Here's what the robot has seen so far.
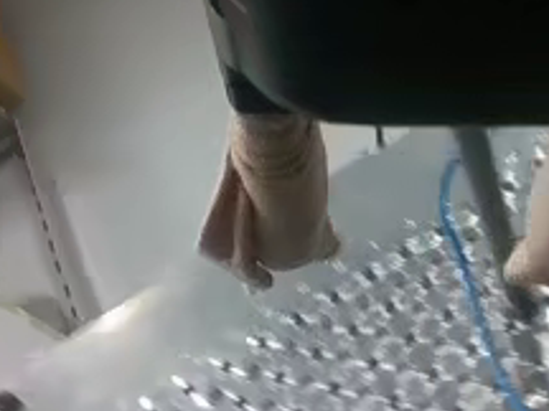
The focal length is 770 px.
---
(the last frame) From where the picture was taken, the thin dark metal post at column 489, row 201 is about 26.2 centimetres away.
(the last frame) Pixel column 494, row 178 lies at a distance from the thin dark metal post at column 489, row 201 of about 1.2 centimetres.
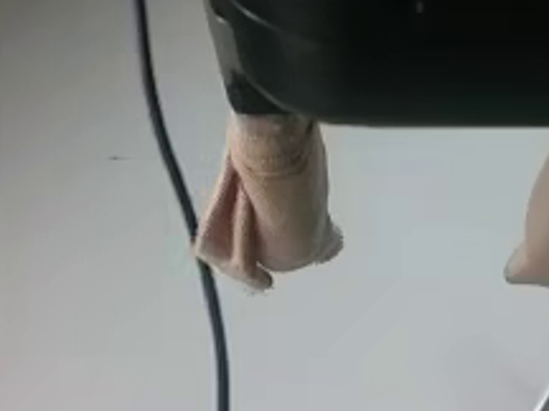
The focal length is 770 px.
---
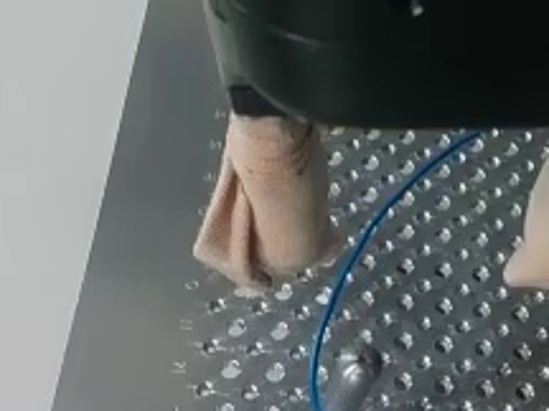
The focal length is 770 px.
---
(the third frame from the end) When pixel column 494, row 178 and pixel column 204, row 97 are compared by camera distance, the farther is pixel column 204, row 97.
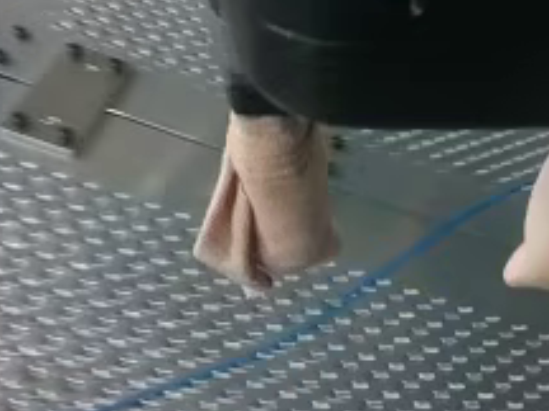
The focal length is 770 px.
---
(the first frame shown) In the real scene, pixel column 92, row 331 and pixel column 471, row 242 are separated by 19.5 centimetres, point to point.
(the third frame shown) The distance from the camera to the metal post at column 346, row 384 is 20.7 centimetres.
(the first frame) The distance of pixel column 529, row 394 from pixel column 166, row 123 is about 123.4 centimetres.
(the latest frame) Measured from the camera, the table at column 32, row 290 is 46.6 centimetres away.
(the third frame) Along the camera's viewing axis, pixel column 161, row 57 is 44.4 centimetres out.
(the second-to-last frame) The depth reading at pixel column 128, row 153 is 41.3 centimetres.
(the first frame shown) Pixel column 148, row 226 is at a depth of 137.5 centimetres.
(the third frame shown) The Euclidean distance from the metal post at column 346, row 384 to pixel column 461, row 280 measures 19.4 centimetres.
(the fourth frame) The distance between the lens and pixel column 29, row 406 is 42.1 centimetres.
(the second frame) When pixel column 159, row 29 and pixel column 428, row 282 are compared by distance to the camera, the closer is pixel column 428, row 282.
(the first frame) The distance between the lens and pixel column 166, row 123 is 148.1 centimetres.
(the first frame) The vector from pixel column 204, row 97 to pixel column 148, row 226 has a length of 27.4 centimetres.
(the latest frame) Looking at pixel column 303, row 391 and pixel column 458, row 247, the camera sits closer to pixel column 303, row 391.
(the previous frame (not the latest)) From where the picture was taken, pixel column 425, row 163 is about 41.8 centimetres away.
